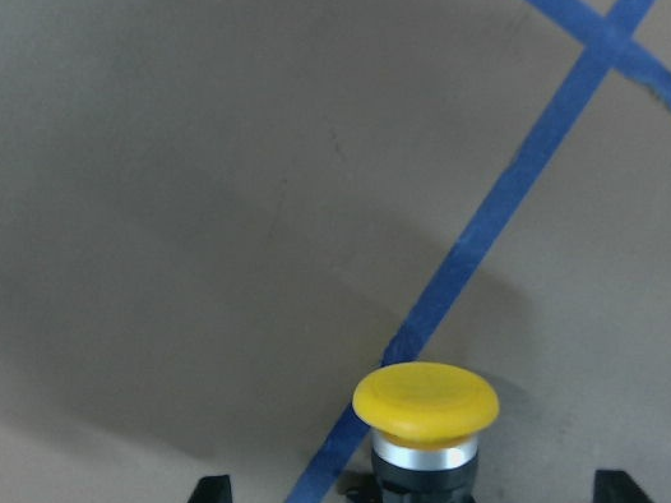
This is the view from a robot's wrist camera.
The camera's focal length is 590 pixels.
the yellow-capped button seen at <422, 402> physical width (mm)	38
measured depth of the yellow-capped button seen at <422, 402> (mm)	151
